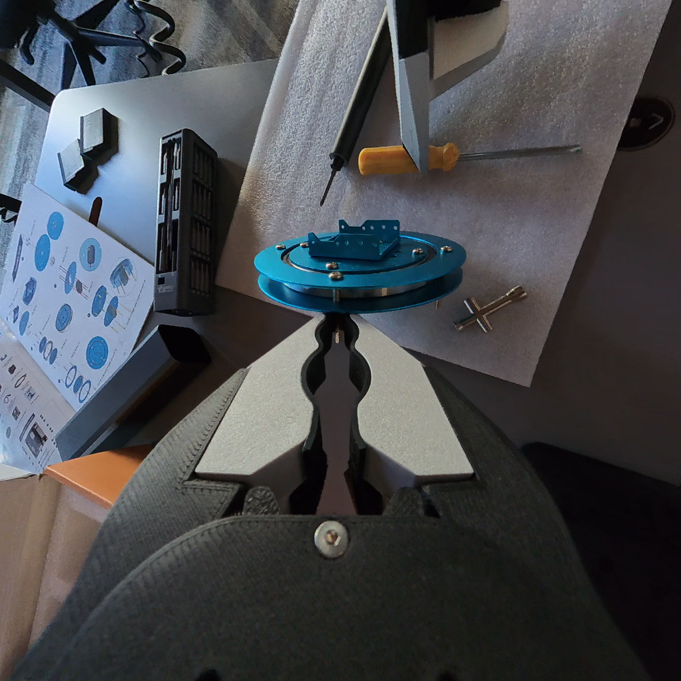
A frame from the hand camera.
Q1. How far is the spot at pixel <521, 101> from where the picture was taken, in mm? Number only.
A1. 195

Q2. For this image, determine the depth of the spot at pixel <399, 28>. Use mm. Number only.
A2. 141

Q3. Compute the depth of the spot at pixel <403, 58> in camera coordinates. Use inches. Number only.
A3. 5.9

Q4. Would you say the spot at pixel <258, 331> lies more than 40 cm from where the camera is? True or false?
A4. False.

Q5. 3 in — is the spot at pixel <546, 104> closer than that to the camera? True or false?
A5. False.

